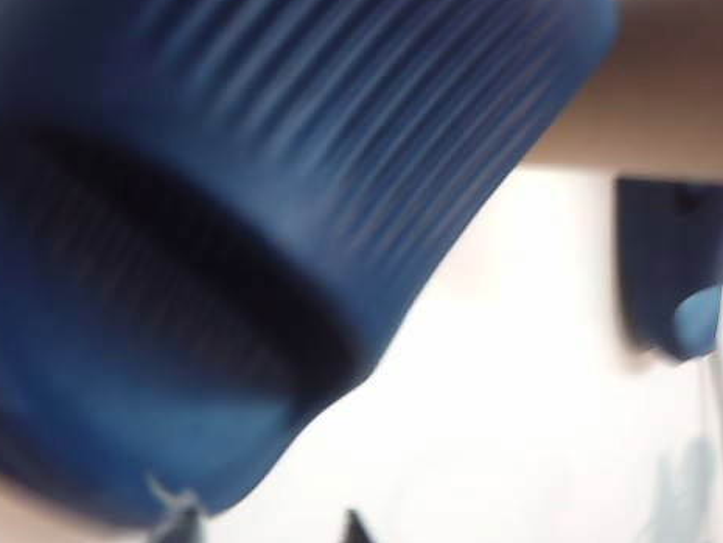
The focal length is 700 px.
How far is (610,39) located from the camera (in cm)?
16.1

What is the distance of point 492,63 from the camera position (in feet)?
0.454

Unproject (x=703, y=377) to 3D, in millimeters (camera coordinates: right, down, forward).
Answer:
(227, 70, 480)

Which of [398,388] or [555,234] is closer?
[398,388]

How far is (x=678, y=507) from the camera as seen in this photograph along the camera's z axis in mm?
456

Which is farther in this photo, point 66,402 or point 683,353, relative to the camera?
point 683,353

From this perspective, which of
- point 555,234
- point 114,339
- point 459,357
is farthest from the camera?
point 555,234

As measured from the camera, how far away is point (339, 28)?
120 mm

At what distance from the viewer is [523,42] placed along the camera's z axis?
14.0 centimetres

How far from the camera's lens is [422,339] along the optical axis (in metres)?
0.244

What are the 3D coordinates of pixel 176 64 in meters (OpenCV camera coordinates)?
(-0.029, -0.033, 0.110)

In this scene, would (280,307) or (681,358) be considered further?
(681,358)

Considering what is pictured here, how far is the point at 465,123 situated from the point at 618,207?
9.61 inches

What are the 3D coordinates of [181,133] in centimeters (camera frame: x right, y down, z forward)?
(-2.9, -2.2, 11.1)

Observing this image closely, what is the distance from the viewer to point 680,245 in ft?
1.134

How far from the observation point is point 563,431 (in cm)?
32.9

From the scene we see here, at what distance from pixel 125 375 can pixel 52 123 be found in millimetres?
51

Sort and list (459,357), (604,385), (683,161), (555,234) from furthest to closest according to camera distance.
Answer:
(604,385), (555,234), (459,357), (683,161)

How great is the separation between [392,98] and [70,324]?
72 mm

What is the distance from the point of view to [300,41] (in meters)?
0.117

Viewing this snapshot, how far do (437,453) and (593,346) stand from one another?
0.130 m

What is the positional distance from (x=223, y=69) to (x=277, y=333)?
64mm

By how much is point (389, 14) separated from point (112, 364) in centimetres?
8.3
